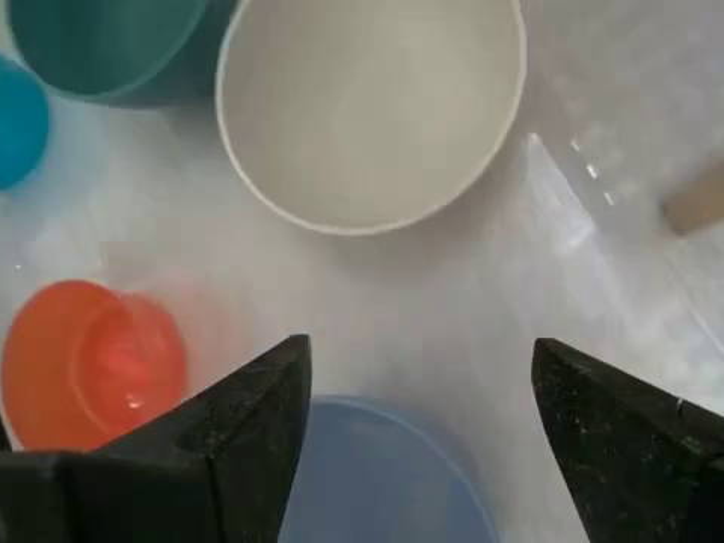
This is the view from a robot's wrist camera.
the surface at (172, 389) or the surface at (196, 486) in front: surface at (196, 486)
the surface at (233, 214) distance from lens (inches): 12.9
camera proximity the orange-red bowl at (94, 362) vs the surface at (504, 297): surface at (504, 297)
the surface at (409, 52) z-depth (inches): 10.8
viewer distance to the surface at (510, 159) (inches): 10.8
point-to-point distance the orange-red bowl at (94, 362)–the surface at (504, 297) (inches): 11.2
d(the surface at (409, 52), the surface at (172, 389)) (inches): 10.2
